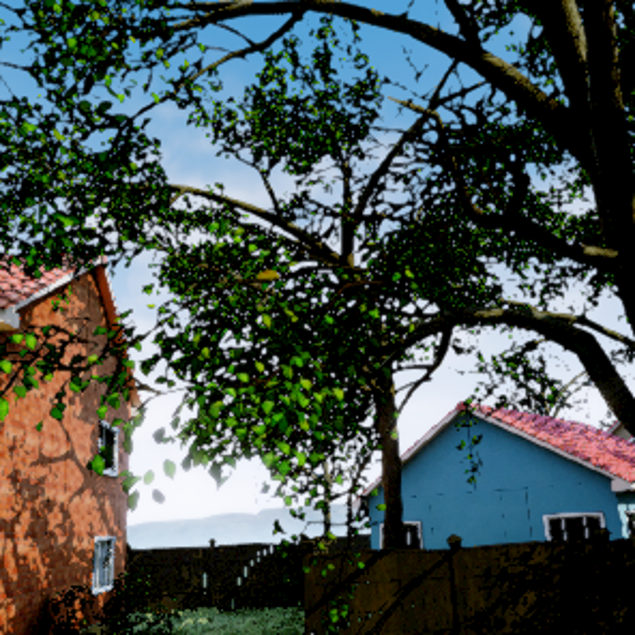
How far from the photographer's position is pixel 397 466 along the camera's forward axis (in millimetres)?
16778

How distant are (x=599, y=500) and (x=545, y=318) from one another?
54.5 feet

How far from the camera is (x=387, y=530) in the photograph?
16.5 meters

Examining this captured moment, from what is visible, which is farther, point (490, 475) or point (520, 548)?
point (490, 475)

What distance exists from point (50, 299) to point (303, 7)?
9.00 meters

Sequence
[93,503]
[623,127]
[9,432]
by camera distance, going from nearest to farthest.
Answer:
[623,127]
[9,432]
[93,503]

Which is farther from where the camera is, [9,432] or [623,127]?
[9,432]

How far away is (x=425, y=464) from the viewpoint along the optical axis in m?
26.5

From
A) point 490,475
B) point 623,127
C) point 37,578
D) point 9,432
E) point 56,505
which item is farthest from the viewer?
point 490,475

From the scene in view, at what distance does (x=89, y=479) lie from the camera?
56.9 feet

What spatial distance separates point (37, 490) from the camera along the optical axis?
1388cm

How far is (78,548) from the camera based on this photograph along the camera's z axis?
16.3 metres

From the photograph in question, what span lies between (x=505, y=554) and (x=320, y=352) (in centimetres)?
856

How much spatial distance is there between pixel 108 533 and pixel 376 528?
12.1 metres

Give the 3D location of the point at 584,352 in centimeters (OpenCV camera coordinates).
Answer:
(266, 36, 682)

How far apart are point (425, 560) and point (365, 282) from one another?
8132mm

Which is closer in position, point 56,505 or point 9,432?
point 9,432

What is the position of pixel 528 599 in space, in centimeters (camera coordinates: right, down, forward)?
(398, 531, 1289)

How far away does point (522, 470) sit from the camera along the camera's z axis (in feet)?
77.9

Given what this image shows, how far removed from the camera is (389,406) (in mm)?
17197

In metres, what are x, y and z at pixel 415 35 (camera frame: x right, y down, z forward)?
(1.20, -3.46, 8.41)

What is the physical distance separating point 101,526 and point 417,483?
12.7 m

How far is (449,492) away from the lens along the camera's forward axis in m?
25.5
